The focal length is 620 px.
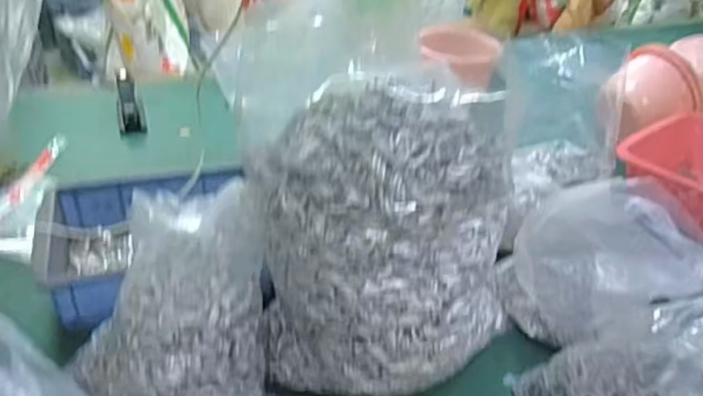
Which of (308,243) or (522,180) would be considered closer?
(308,243)

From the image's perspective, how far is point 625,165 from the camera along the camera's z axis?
31.54 inches

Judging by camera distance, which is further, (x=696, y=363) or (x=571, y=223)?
(x=571, y=223)

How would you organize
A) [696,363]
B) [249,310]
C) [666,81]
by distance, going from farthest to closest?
[666,81] → [249,310] → [696,363]

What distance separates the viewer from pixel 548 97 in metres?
0.88

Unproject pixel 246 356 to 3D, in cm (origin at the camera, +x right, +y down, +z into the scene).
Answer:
(-8.4, 12.7, 48.5)

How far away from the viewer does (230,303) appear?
485mm

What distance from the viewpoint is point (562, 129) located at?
2.884ft

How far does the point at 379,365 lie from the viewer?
463 millimetres

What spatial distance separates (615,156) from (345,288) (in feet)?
1.71

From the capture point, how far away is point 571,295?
2.007 ft

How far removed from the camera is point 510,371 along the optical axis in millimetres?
572

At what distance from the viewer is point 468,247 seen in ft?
1.49

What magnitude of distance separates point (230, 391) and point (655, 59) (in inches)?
31.45

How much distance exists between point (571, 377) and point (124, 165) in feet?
2.18

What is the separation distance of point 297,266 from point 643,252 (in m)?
0.33

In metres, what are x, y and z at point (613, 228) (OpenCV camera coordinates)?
(0.251, 0.030, 0.583)

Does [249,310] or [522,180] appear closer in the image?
[249,310]

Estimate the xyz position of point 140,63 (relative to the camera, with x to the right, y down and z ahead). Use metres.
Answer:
(-0.598, -0.380, 1.779)

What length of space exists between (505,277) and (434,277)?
21.6cm

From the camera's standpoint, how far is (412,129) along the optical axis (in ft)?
1.35

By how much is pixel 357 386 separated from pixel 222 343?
11.1cm

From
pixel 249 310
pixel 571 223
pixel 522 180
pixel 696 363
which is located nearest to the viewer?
pixel 696 363
